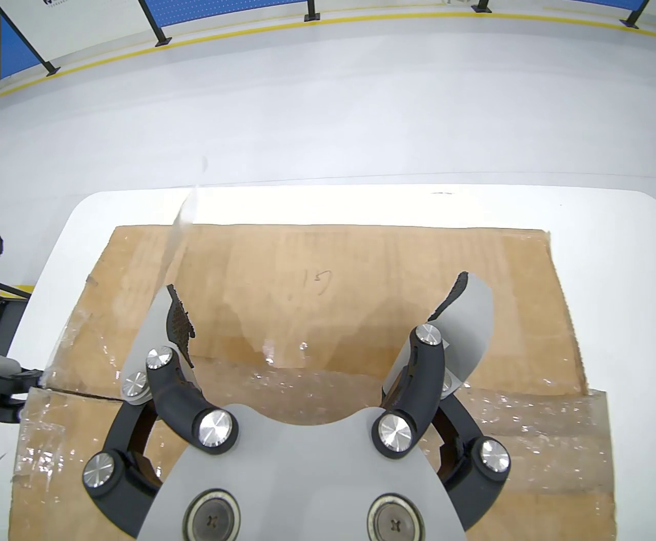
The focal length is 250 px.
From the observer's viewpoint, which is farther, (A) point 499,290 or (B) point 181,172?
(B) point 181,172

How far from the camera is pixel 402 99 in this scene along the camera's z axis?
1.46 m

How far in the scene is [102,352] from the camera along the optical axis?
307 millimetres

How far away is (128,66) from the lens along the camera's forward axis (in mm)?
2001

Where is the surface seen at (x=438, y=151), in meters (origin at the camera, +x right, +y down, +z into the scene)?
(0.658, -0.599, 1.263)

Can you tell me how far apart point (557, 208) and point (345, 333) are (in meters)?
0.37

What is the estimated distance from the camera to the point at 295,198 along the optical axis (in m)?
0.39

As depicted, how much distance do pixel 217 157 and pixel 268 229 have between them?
1.28 metres

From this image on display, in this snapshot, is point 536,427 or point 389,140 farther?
point 389,140

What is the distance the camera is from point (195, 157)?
4.676ft

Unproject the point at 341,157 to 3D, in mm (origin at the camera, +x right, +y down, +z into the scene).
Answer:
(140, -575, 1309)

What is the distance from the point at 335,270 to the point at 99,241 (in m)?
0.38

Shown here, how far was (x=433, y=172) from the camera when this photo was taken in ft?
3.96

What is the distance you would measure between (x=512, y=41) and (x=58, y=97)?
3780 millimetres

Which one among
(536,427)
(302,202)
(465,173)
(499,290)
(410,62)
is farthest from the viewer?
(410,62)

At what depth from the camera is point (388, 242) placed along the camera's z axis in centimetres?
34.1

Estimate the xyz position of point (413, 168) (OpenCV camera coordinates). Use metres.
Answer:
(0.508, -0.494, 1.234)

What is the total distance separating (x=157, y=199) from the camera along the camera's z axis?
0.41 m

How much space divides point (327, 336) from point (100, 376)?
0.28 metres

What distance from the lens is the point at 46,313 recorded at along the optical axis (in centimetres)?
34.2

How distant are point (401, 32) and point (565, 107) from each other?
1.29m

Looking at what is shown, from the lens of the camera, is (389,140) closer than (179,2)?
Yes

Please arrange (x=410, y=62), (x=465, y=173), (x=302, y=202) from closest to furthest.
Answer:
(x=302, y=202) → (x=465, y=173) → (x=410, y=62)
